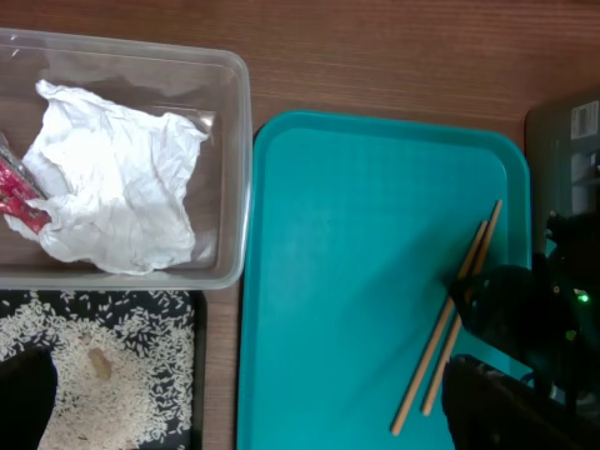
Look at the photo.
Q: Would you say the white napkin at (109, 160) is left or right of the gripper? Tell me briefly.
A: Should be left.
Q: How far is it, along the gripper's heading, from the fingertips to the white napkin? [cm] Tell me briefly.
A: About 29.1 cm.
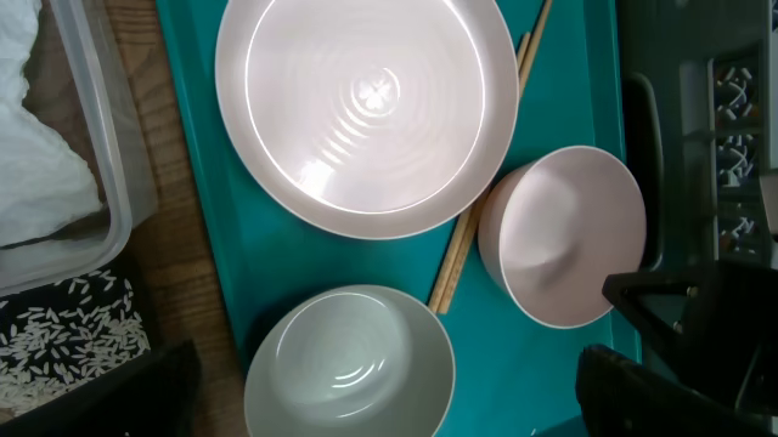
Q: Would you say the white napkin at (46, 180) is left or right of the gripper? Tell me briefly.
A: Should be left.
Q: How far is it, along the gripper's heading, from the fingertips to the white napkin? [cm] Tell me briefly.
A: About 11.8 cm.
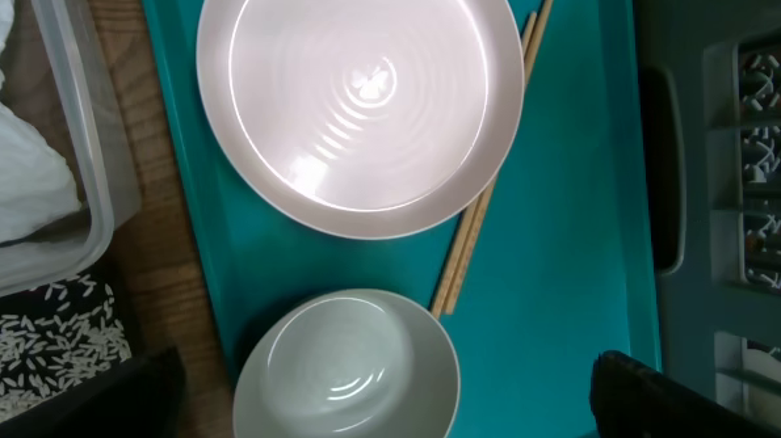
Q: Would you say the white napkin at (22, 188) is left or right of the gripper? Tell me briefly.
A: Should be left.
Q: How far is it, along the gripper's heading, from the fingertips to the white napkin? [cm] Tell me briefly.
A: About 11.7 cm.
